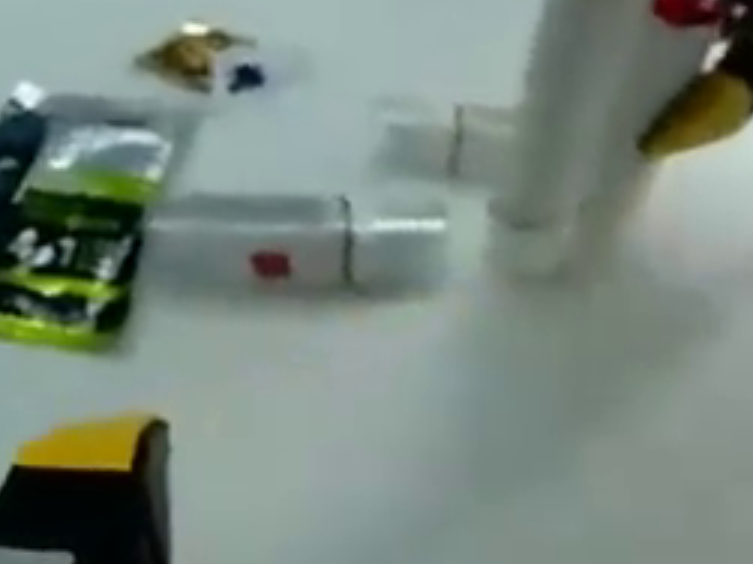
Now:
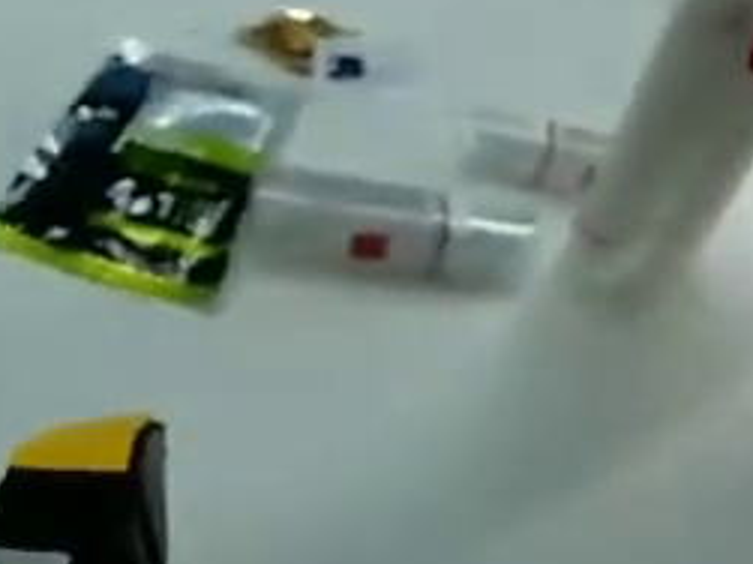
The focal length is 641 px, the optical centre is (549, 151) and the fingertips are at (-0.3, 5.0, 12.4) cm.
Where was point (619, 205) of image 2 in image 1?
[534, 182]
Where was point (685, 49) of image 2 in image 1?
[572, 2]
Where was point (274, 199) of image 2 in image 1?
[168, 230]
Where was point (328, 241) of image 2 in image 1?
[230, 266]
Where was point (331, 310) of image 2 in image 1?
[241, 338]
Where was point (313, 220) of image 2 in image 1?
[211, 246]
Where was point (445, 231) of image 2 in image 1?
[349, 238]
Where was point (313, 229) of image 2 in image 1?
[213, 255]
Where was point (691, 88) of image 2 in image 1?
[586, 43]
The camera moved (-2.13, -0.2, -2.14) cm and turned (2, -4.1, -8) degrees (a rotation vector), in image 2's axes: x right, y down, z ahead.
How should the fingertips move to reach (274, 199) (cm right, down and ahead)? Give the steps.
Match in image 1: (168, 230)
Lens distortion: too large to triangulate
Estimated depth ≈ 23.9 cm
Right of the camera ≈ -11.0 cm
Down from the camera ≈ 1.9 cm
Offset = (right, down, depth) − fingertips = (-11.0, 1.9, 23.9) − (-0.3, 5.0, 12.4) = (-10.7, -3.1, 11.5) cm
Between the fingers? no
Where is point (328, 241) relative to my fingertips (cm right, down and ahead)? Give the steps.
Match in image 1: (230, 266)
Lens distortion: too large to triangulate
Estimated depth ≈ 24.9 cm
Right of the camera ≈ -9.0 cm
Down from the camera ≈ 3.7 cm
Offset = (right, down, depth) − fingertips = (-9.0, 3.7, 24.9) − (-0.3, 5.0, 12.4) = (-8.7, -1.3, 12.5) cm
Between the fingers? no
